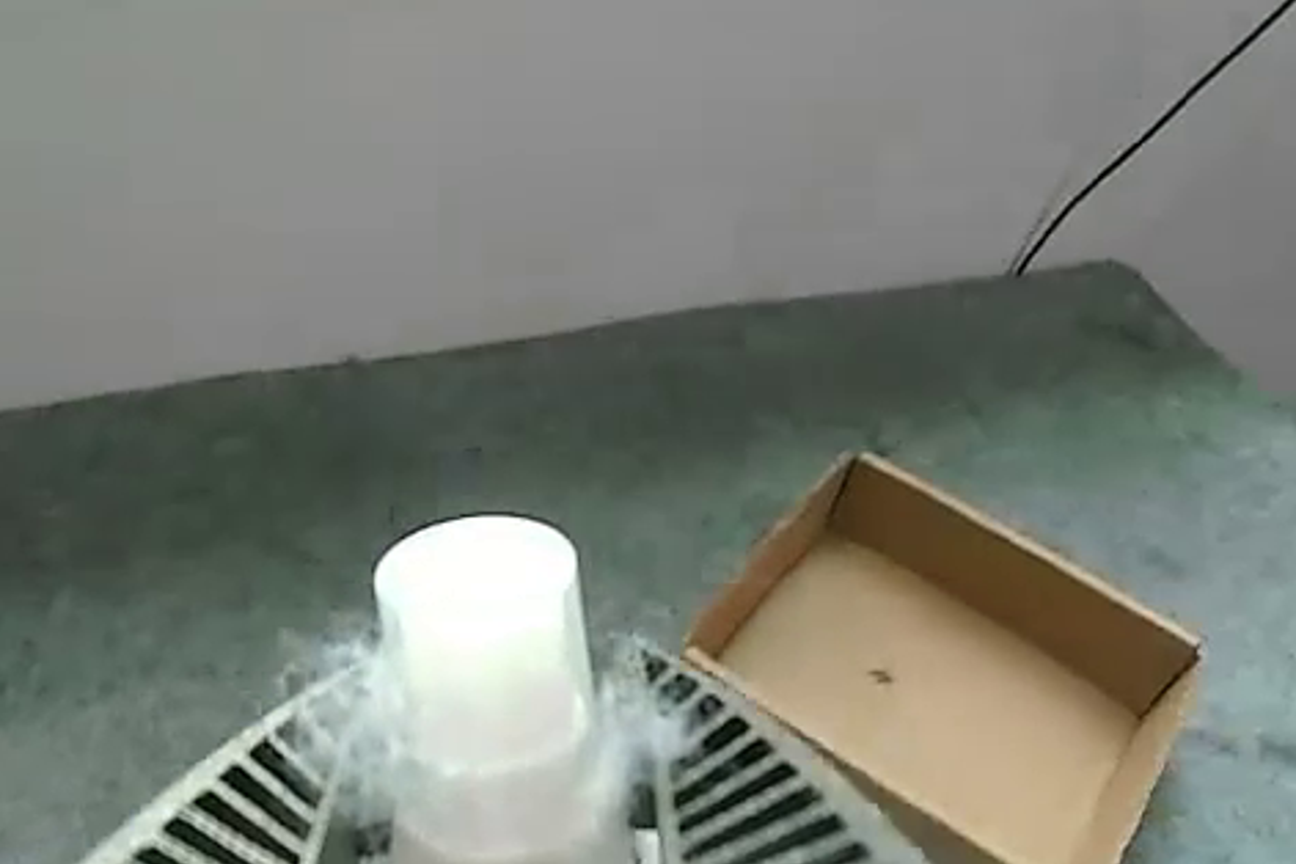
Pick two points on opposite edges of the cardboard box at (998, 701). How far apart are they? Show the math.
Real size: about 16.6 cm
Endpoints: (794, 512), (1135, 828)
Size in pixels = sqrt((1135 - 794)^2 + (828 - 512)^2) = 465 px
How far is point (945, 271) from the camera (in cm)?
72.0
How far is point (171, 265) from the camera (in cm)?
52.5
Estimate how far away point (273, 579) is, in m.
0.49
